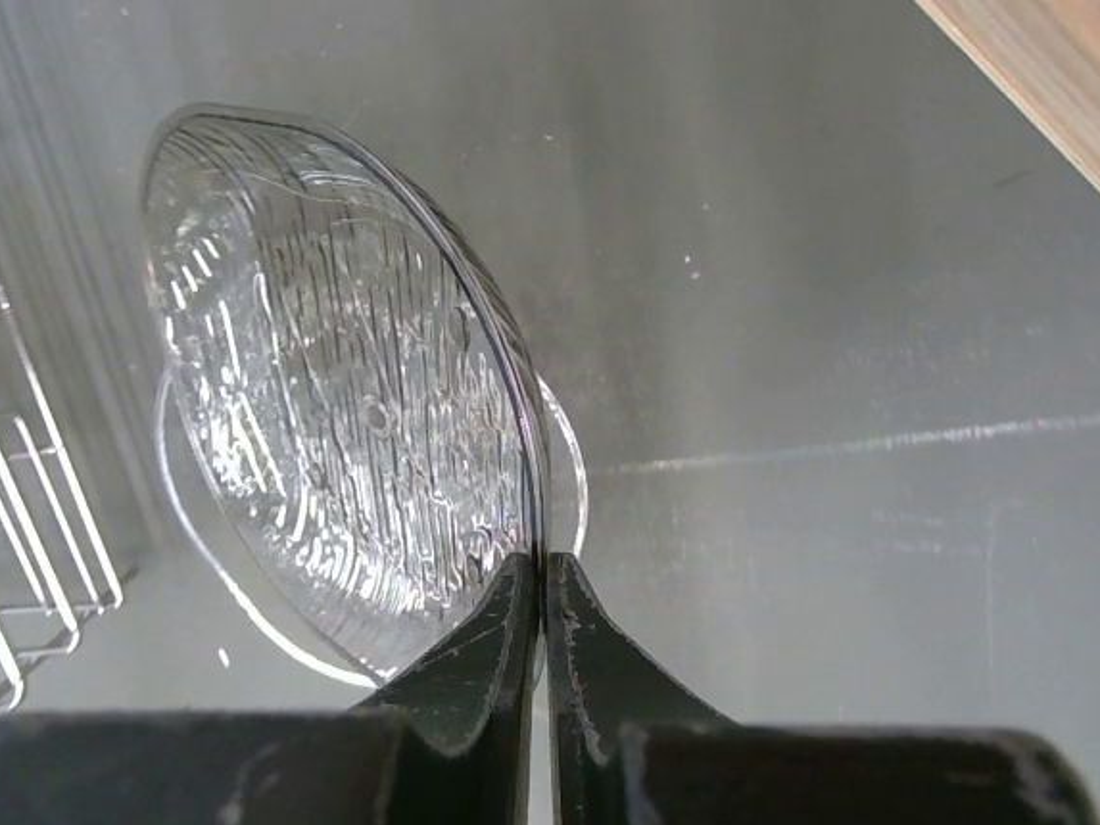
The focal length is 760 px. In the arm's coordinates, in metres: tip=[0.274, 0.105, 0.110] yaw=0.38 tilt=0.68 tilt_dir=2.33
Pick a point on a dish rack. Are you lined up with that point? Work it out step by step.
Dish rack: at (31, 570)
Where the gripper would land, going straight down: (634, 459)
Error right in the image ~ -0.265 m
Error up in the image ~ -0.072 m
Image right, in the arm's axes = (cos(yaw), sin(yaw)) = (cos(0.38), sin(0.38)) = (0.929, 0.371)
Image up, in the arm's axes = (-sin(yaw), cos(yaw)) = (-0.371, 0.929)
Move = error right * image right + error up * image up = -0.265 * (0.929, 0.371) + (-0.072) * (-0.371, 0.929) = (-0.219, -0.165) m
New position = tip + move = (0.274, 0.105) + (-0.219, -0.165) = (0.055, -0.060) m
Length of the move = sqrt((-0.219)**2 + (-0.165)**2) = 0.274 m
Lined up (within 0.02 m)? 0.274 >= 0.02, so no
